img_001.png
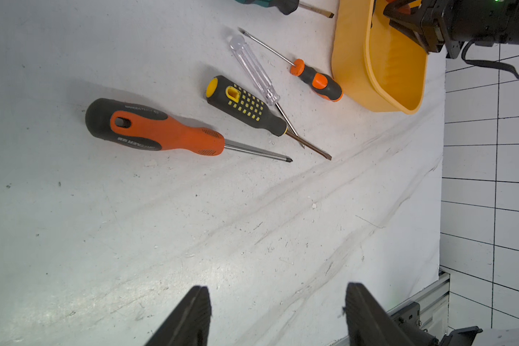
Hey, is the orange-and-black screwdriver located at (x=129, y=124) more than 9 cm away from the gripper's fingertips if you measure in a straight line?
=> Yes
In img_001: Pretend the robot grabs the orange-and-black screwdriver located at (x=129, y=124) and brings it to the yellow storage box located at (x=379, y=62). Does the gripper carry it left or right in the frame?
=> right
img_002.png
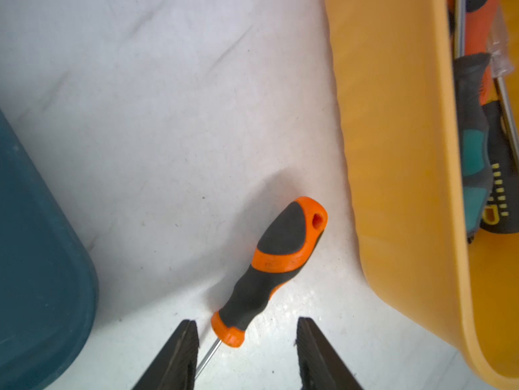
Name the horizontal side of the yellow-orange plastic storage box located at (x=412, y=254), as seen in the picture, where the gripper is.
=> left
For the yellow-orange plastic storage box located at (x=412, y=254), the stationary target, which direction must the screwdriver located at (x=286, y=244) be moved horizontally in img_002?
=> right
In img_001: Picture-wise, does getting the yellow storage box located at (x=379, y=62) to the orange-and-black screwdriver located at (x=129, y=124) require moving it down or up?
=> down
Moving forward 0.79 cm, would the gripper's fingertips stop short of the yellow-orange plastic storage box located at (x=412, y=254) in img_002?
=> Yes
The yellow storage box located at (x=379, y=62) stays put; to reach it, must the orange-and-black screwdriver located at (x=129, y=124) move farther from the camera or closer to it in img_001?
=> farther
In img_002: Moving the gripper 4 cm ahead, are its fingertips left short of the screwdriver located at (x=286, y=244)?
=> No
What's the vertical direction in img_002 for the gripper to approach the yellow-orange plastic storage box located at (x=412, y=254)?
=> up
